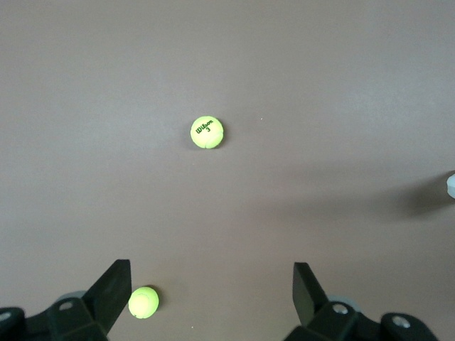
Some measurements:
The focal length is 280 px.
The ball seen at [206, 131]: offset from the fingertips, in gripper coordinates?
3.7 centimeters to the left; 11.2 centimeters up; 40.5 centimeters forward
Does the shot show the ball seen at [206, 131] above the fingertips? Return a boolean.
True
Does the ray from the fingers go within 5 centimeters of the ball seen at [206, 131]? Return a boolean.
False
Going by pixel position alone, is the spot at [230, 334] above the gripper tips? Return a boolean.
False
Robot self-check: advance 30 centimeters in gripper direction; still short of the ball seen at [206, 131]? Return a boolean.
True
